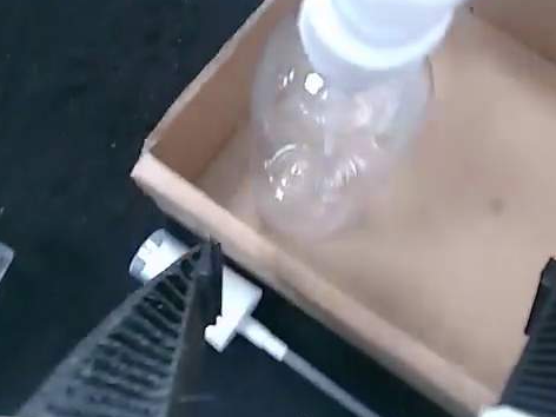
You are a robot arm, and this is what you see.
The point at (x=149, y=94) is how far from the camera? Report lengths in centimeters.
roughly 22.4 cm
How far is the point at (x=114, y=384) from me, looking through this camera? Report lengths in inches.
roughly 3.5 in
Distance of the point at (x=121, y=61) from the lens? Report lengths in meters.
roughly 0.228 m
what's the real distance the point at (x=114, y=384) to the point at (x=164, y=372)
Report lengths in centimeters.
roughly 0.8 cm
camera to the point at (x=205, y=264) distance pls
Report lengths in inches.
roughly 4.6 in
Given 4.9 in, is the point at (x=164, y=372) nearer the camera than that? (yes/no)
yes
